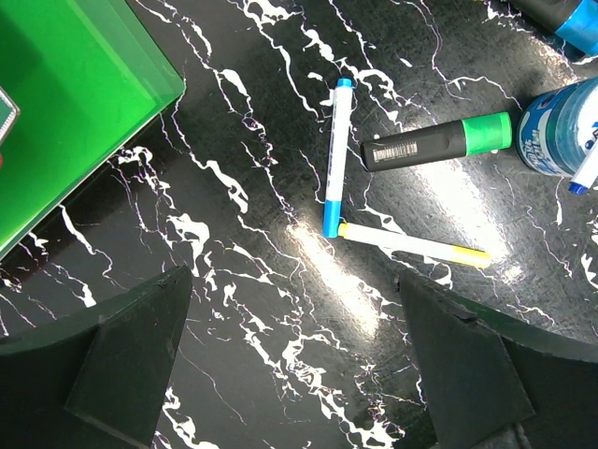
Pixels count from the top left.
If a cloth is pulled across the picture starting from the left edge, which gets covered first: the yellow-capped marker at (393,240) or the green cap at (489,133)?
the yellow-capped marker

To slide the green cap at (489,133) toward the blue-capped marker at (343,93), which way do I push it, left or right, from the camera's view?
left

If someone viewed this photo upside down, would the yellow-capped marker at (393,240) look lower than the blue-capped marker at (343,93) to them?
no

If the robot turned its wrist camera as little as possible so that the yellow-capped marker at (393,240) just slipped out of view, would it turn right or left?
left

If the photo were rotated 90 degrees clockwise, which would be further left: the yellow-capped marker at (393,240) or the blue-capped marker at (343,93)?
the yellow-capped marker

